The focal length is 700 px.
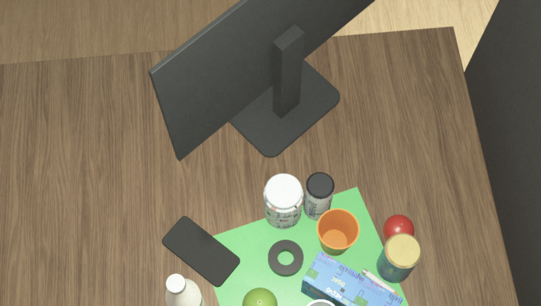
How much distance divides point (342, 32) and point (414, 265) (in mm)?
1332

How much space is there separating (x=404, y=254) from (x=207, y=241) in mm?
382

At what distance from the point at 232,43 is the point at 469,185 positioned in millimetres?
601

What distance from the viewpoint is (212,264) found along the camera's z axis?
135.9 centimetres

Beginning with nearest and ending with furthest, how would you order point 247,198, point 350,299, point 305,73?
point 350,299 → point 247,198 → point 305,73

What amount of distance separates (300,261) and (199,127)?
32.5cm

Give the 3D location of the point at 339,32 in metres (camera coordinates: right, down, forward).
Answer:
(0.238, -0.414, 2.424)

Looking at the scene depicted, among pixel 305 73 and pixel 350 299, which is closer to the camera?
pixel 350 299

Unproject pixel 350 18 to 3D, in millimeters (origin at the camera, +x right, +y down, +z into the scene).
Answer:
(164, -274, 1439)

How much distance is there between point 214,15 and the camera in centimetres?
245.5

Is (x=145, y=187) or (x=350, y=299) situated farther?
(x=145, y=187)

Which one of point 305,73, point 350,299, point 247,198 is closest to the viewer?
point 350,299

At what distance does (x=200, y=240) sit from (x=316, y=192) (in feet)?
0.859

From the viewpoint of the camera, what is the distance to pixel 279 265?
1346 millimetres

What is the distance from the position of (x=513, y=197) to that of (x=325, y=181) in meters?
0.505

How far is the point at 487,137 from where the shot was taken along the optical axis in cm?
168.0

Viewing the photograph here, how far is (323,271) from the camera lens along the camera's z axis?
4.130 feet

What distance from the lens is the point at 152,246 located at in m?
1.383

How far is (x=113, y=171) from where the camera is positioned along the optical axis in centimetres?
144.7

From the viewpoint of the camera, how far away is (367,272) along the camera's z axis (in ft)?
4.419

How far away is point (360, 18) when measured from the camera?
96.35 inches

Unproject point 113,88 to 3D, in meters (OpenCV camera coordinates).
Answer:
(-0.340, -0.139, 1.524)

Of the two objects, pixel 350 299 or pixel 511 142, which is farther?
pixel 511 142
